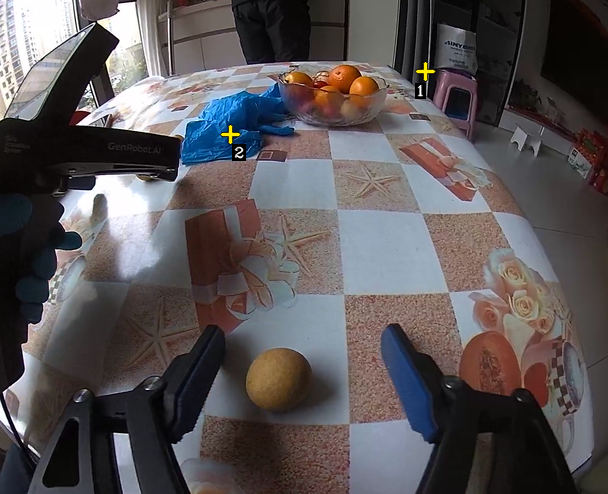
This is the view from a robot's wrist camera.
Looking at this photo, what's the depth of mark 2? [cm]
The depth is 22.6 centimetres.
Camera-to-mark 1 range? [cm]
About 118.4 centimetres.
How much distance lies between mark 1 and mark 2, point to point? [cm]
About 153.3 centimetres, straight-line.
